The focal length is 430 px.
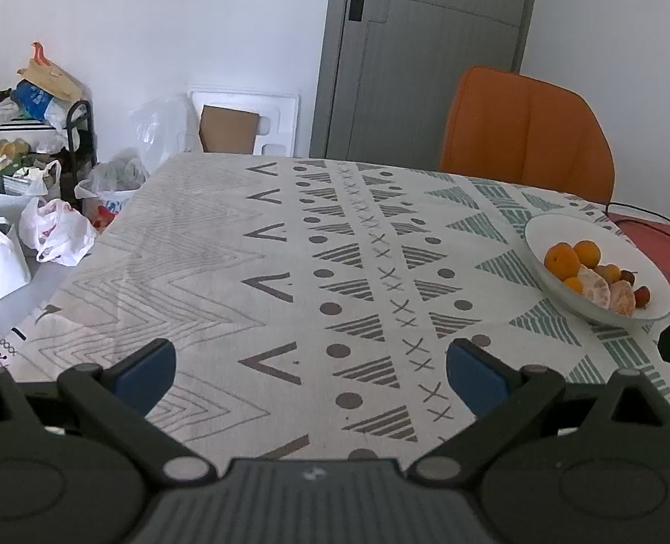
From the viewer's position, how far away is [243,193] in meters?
0.503

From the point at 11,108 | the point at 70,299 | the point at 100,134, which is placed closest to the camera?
the point at 70,299

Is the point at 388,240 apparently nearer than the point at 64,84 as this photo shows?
Yes

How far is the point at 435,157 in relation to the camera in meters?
1.886

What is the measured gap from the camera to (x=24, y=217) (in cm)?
127.6

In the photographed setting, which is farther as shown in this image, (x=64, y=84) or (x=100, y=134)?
(x=100, y=134)

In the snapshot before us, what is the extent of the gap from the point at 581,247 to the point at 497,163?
47.1 cm

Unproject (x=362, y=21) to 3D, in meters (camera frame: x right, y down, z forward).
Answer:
(0.120, -0.998, 1.516)

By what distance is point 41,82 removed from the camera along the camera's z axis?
1.349 m

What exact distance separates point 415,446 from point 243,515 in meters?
0.237

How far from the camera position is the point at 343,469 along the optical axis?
2.30 inches

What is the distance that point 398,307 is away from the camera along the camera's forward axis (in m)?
0.374

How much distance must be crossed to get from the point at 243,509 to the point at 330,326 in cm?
29.6

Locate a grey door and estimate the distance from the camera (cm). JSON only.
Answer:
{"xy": [439, 5], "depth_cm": 149.0}

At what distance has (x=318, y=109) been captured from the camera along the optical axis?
1.720 metres

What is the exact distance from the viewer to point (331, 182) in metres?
0.560

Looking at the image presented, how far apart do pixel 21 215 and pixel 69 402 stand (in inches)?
65.13

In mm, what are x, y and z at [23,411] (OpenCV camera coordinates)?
(-56, 27, 60)
